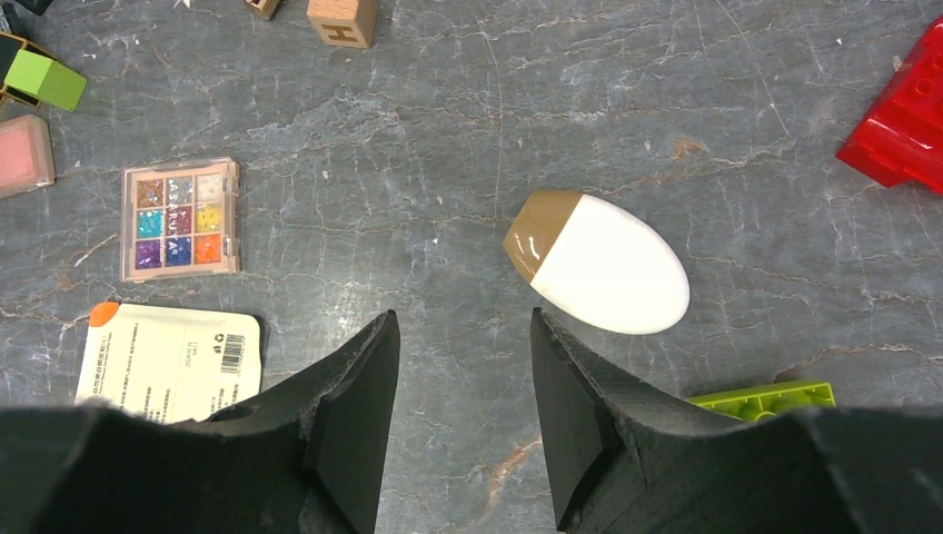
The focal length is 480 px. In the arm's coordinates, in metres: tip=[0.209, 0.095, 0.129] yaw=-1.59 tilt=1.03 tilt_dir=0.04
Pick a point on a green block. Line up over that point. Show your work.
Green block: at (40, 77)
Spot straight below the gripper: (489, 328)
Offset right in the image ≈ -0.273 m
Offset up in the image ≈ 0.154 m
Image right, in the arm's axes = (cos(yaw), sin(yaw)) = (cos(-1.59), sin(-1.59)) = (-0.019, -1.000)
Image up, in the arm's axes = (-sin(yaw), cos(yaw)) = (1.000, -0.019)
Move = offset right × image right + offset up × image up = -0.273 × (-0.019, -1.000) + 0.154 × (1.000, -0.019) = (0.159, 0.270) m
New position = tip + move = (0.209, 0.095) + (0.159, 0.270) = (0.368, 0.365) m
Distance to move = √(0.159² + 0.270²) = 0.313 m
Lined up before the move (within 0.02 m)? 0.313 ≥ 0.02, so no
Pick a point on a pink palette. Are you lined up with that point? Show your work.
Pink palette: at (28, 171)
Spot straight below the gripper: (489, 328)
Offset right in the image ≈ -0.290 m
Offset up in the image ≈ 0.099 m
Image right, in the arm's axes = (cos(yaw), sin(yaw)) = (cos(-1.59), sin(-1.59)) = (-0.019, -1.000)
Image up, in the arm's axes = (-sin(yaw), cos(yaw)) = (1.000, -0.019)
Move = offset right × image right + offset up × image up = -0.290 × (-0.019, -1.000) + 0.099 × (1.000, -0.019) = (0.105, 0.288) m
New position = tip + move = (0.209, 0.095) + (0.105, 0.288) = (0.314, 0.383) m
Distance to move = √(0.105² + 0.288²) = 0.307 m
Lined up (within 0.02 m)? 0.307 ≥ 0.02, so no
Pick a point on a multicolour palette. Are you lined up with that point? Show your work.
Multicolour palette: at (178, 219)
Spot straight below the gripper: (489, 328)
Offset right in the image ≈ -0.189 m
Offset up in the image ≈ 0.066 m
Image right, in the arm's axes = (cos(yaw), sin(yaw)) = (cos(-1.59), sin(-1.59)) = (-0.019, -1.000)
Image up, in the arm's axes = (-sin(yaw), cos(yaw)) = (1.000, -0.019)
Move = offset right × image right + offset up × image up = -0.189 × (-0.019, -1.000) + 0.066 × (1.000, -0.019) = (0.070, 0.188) m
New position = tip + move = (0.209, 0.095) + (0.070, 0.188) = (0.279, 0.283) m
Distance to move = √(0.070² + 0.188²) = 0.201 m
Lined up (within 0.02 m)? 0.201 ≥ 0.02, so no
